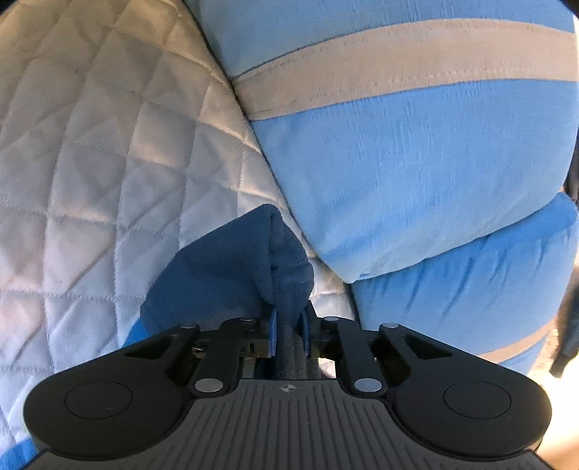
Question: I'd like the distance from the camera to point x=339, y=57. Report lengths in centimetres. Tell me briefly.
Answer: The z-distance from the camera to point x=339, y=57 is 12.1 cm.

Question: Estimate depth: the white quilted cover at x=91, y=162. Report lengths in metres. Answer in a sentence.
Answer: In camera coordinates, the white quilted cover at x=91, y=162 has a depth of 0.110 m.

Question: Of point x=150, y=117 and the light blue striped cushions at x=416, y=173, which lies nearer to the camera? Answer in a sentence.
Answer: Point x=150, y=117 and the light blue striped cushions at x=416, y=173 differ in depth, and the closer of them is point x=150, y=117.

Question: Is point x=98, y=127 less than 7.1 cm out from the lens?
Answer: No

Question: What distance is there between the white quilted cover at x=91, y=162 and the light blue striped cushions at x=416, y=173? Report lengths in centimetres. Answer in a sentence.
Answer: The white quilted cover at x=91, y=162 and the light blue striped cushions at x=416, y=173 are 19.6 cm apart.

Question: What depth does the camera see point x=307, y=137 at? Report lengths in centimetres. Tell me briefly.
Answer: Measured from the camera, point x=307, y=137 is 16.5 cm away.

